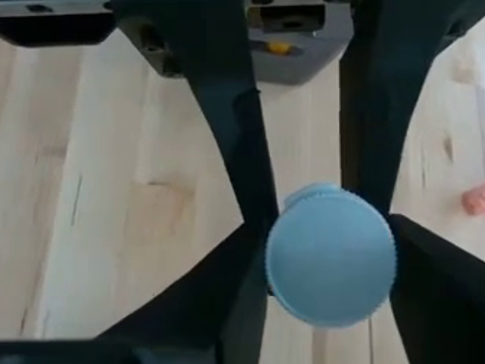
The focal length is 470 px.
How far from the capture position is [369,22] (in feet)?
0.363

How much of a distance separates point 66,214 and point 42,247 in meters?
0.025

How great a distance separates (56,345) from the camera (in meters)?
0.037

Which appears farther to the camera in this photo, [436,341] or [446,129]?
[446,129]

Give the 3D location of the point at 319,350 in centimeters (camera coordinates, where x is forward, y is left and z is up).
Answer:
(32.7, -5.4, -11.6)

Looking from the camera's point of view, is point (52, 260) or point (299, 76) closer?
point (52, 260)

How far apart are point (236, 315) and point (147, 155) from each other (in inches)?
11.23

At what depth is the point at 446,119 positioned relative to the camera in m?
0.402

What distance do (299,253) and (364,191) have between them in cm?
3.3

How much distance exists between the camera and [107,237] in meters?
0.321

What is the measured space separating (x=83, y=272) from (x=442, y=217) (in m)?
0.274

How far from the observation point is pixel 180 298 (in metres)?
0.068

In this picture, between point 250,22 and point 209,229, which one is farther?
point 209,229

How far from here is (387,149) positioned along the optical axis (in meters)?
0.113

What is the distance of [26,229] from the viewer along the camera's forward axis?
1.027 ft

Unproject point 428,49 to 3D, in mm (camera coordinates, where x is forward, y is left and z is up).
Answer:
(106, -44, 31)

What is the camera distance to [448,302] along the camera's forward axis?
72mm

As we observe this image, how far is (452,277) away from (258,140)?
0.184 feet

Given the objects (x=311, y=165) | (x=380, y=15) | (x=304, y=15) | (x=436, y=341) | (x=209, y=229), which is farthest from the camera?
(x=311, y=165)

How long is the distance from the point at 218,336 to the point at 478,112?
0.426 metres

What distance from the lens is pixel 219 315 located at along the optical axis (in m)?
0.063

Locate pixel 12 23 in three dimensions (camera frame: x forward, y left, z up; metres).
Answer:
(0.138, 0.065, 0.045)

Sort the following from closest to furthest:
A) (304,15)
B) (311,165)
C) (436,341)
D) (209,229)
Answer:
1. (436,341)
2. (304,15)
3. (209,229)
4. (311,165)
